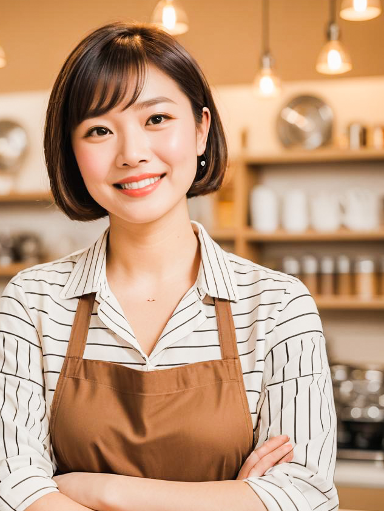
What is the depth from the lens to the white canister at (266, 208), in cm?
395.9
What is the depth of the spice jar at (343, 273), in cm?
385.9
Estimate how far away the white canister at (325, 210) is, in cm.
388.3
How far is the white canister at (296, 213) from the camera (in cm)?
394.3
